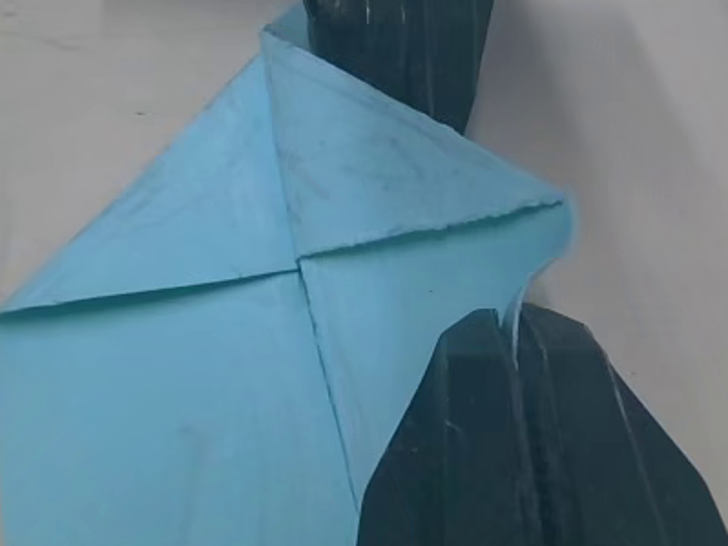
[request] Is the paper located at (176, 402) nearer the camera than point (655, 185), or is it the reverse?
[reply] The paper located at (176, 402)
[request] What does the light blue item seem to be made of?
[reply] It seems to be made of paper.
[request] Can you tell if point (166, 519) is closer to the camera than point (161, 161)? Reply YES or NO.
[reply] YES
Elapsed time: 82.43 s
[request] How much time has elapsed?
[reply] The elapsed time is 82.43 s.
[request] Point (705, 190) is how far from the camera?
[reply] Roughly 14.3 centimetres
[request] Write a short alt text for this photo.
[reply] Dark gripper fingers hold the edge of a creased light blue sheet on a pale surface.
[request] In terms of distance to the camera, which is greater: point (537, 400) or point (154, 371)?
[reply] Point (154, 371)
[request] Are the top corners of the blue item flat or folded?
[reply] Folded over
